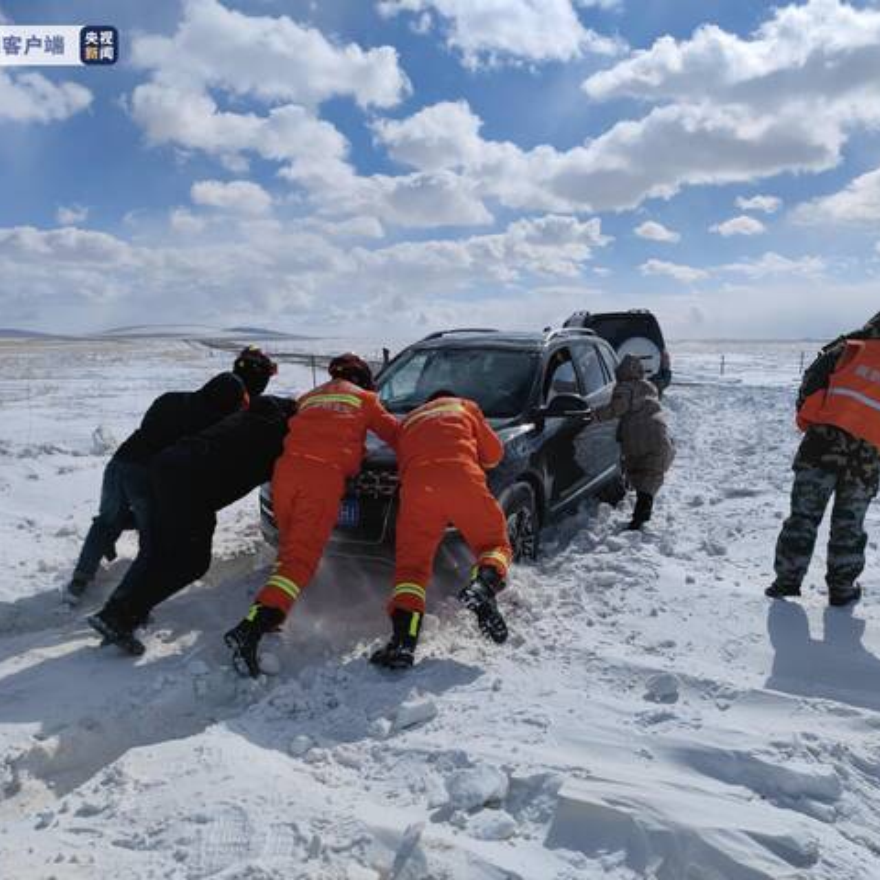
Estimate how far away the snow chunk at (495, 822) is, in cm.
251.2
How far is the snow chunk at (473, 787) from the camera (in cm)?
268.9
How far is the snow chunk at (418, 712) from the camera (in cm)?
330.7
